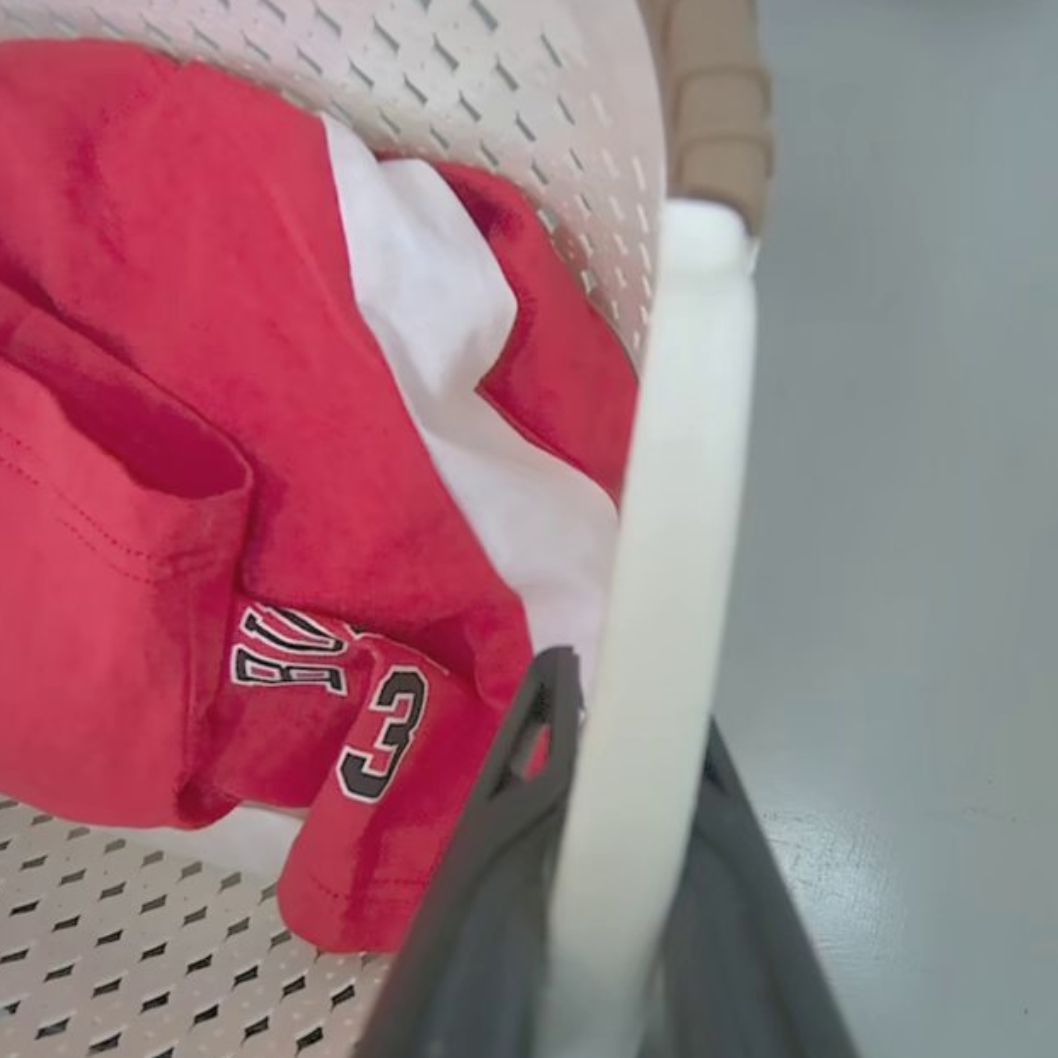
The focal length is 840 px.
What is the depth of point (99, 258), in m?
0.16
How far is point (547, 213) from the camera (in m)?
0.17
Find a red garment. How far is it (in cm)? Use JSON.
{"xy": [111, 571], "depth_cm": 14.9}
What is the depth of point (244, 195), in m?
0.16
